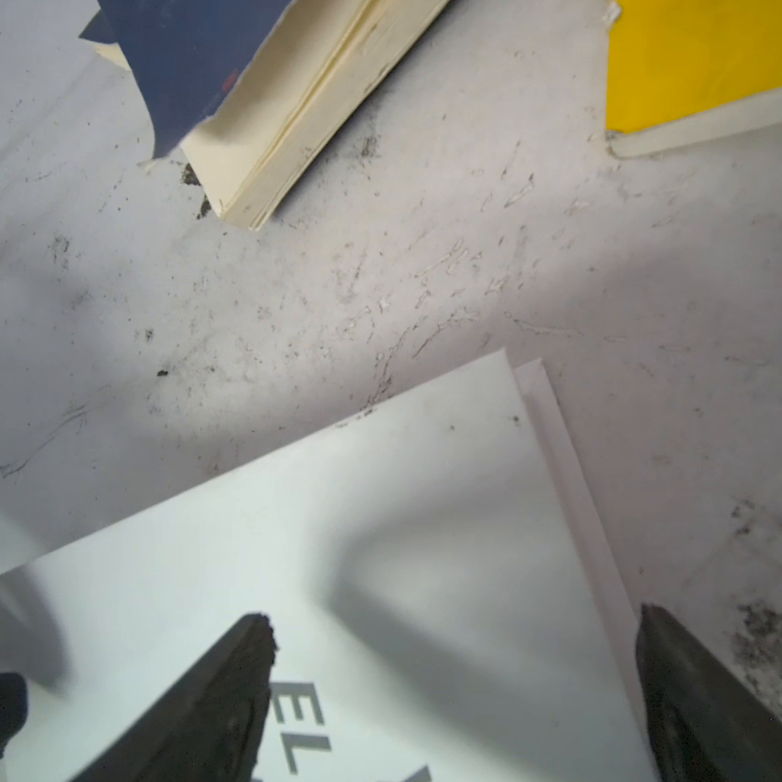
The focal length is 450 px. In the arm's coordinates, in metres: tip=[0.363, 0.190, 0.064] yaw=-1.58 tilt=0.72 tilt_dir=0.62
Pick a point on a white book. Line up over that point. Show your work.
White book: pixel (398, 535)
Where the gripper would land: (447, 628)
Error right in the image ≈ -0.012 m
Error up in the image ≈ 0.017 m
Image right, in the arm's axes = (cos(yaw), sin(yaw)) = (cos(-1.58), sin(-1.58)) = (-0.009, -1.000)
Image up, in the arm's axes = (-sin(yaw), cos(yaw)) = (1.000, -0.009)
Move = error right * image right + error up * image up = -0.012 * (-0.009, -1.000) + 0.017 * (1.000, -0.009) = (0.017, 0.012) m
New position = tip + move = (0.363, 0.190) + (0.017, 0.012) = (0.380, 0.202) m
Length of the move = sqrt(0.017^2 + 0.012^2) = 0.021 m
Lined up before moving (within 0.02 m)? 0.021 >= 0.02, so no
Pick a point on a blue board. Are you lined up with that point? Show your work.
Blue board: pixel (189, 35)
Where the gripper would land: (447, 628)
Error right in the image ≈ -0.104 m
Error up in the image ≈ 0.170 m
Image right, in the arm's axes = (cos(yaw), sin(yaw)) = (cos(-1.58), sin(-1.58)) = (-0.009, -1.000)
Image up, in the arm's axes = (-sin(yaw), cos(yaw)) = (1.000, -0.009)
Move = error right * image right + error up * image up = -0.104 * (-0.009, -1.000) + 0.170 * (1.000, -0.009) = (0.171, 0.102) m
New position = tip + move = (0.363, 0.190) + (0.171, 0.102) = (0.534, 0.292) m
Length of the move = sqrt(0.171^2 + 0.102^2) = 0.199 m
Lined up (within 0.02 m)? 0.199 >= 0.02, so no
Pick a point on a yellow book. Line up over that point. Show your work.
Yellow book: pixel (727, 63)
Where the gripper would land: (447, 628)
Error right in the image ≈ 0.059 m
Error up in the image ≈ 0.117 m
Image right, in the arm's axes = (cos(yaw), sin(yaw)) = (cos(-1.58), sin(-1.58)) = (-0.009, -1.000)
Image up, in the arm's axes = (-sin(yaw), cos(yaw)) = (1.000, -0.009)
Move = error right * image right + error up * image up = 0.059 * (-0.009, -1.000) + 0.117 * (1.000, -0.009) = (0.116, -0.060) m
New position = tip + move = (0.363, 0.190) + (0.116, -0.060) = (0.479, 0.130) m
Length of the move = sqrt(0.116^2 + (-0.060)^2) = 0.131 m
Lined up before moving (within 0.02 m)? 0.131 >= 0.02, so no
